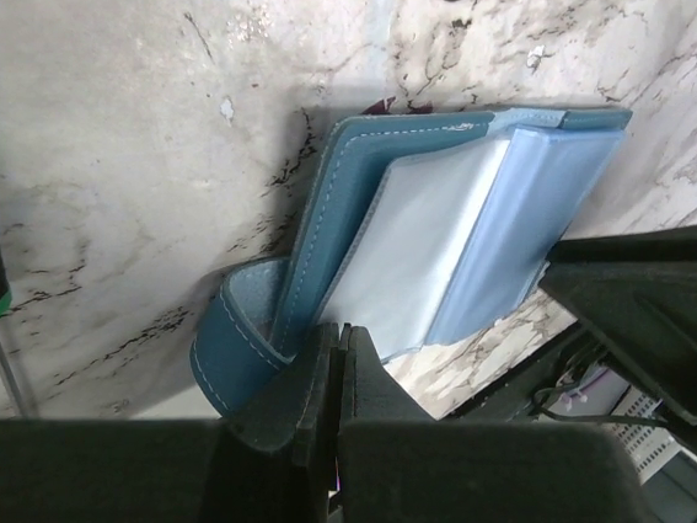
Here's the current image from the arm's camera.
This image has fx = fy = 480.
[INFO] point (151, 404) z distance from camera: 13.0 cm.
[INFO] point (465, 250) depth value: 17.0 cm.
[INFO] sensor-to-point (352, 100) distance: 11.3 cm.
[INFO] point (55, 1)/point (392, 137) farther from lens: Point (392, 137).
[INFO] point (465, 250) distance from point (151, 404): 11.1 cm.
